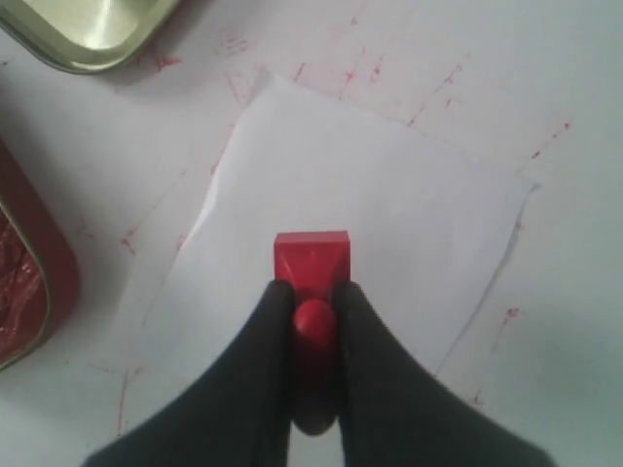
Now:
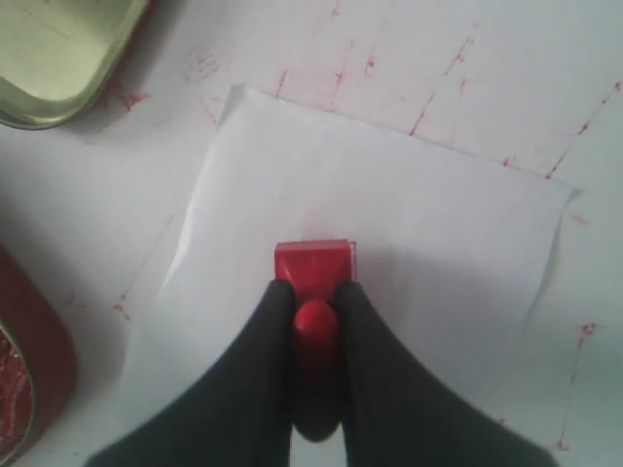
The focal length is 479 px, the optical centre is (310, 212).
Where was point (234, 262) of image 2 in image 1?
[234, 218]
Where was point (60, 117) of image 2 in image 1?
[98, 66]
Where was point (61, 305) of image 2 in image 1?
[72, 233]
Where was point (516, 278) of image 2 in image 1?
[462, 265]
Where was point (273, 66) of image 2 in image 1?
[294, 56]
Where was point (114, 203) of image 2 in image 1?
[134, 151]
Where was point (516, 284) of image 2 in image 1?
[462, 270]
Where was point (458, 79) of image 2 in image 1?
[446, 97]
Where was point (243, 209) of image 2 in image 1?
[249, 175]
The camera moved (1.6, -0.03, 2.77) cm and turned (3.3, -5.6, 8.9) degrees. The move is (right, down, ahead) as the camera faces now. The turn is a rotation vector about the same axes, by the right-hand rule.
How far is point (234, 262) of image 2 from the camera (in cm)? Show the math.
Same point in image 1: (234, 218)
Lens distortion: small
Without the rotation = (234, 218) rotated by (-3.3, 5.6, -8.9) degrees = (285, 253)
Disparity in x = 285 - 234 = 51 px
Pixels from centre = 285 - 310 = -25 px
Depth = (focal length × move right - pixels from centre × move ahead) / disparity = (479 × 1.6 - (-25) × 2.77) / 51 = (766.4 - (-69.25)) / 51 = 835.65 / 51 = 16.4 cm
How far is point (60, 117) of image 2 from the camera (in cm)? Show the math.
Same point in image 1: (98, 66)
Lens distortion: small
Without the rotation = (98, 66) rotated by (-3.3, 5.6, -8.9) degrees = (137, 130)
Disparity in x = 137 - 60 = 77 px
Pixels from centre = 137 - 310 = -173 px
Depth = (focal length × move right - pixels from centre × move ahead) / disparity = (479 × 1.6 - (-173) × 2.77) / 77 = (766.4 - (-479.21)) / 77 = 1245.61 / 77 = 16.2 cm
